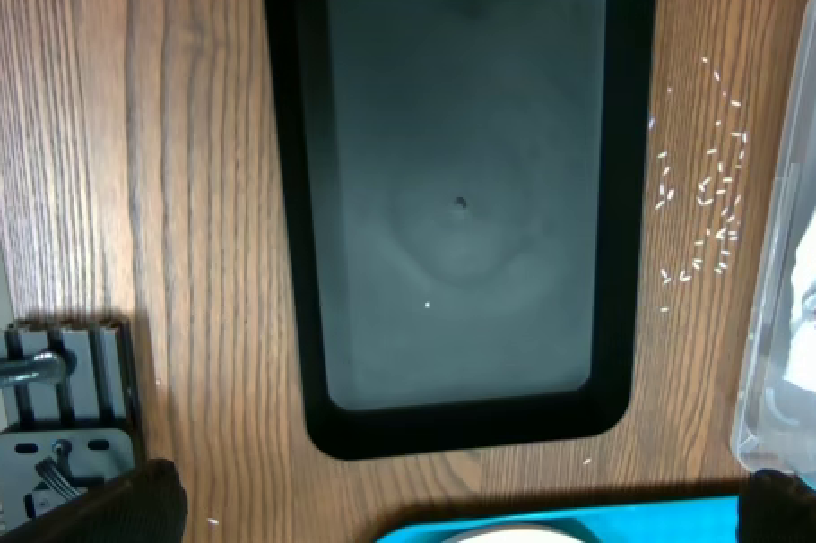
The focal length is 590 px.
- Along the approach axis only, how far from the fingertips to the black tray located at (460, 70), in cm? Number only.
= 26.4
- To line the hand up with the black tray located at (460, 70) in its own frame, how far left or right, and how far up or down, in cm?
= 0.3 left, then 3.8 up
